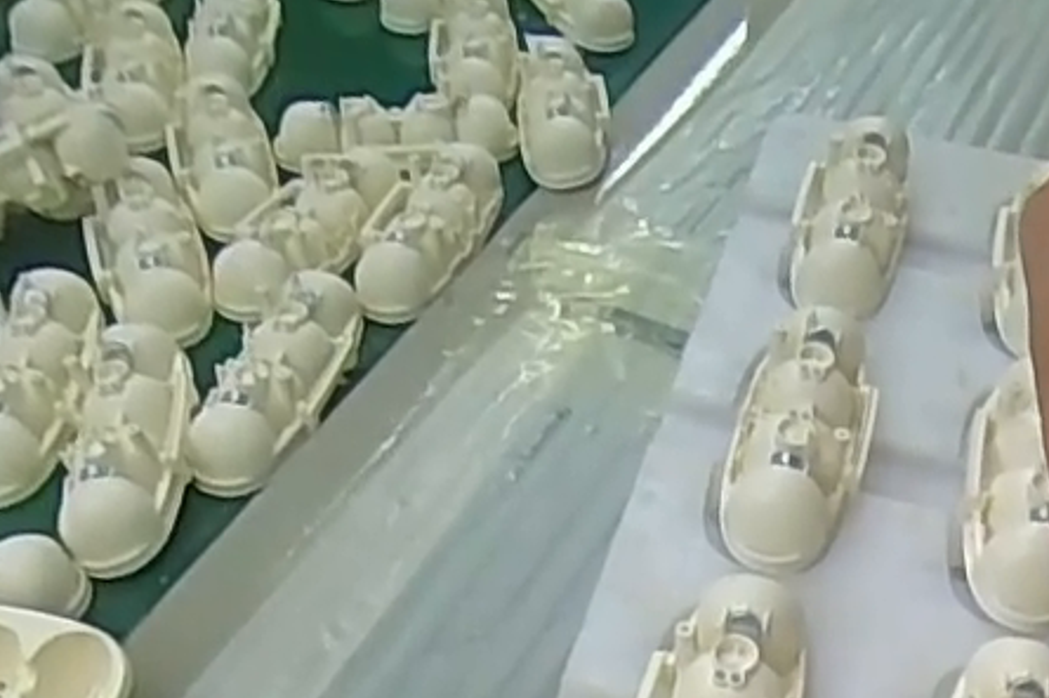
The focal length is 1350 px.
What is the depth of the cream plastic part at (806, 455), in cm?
25.6
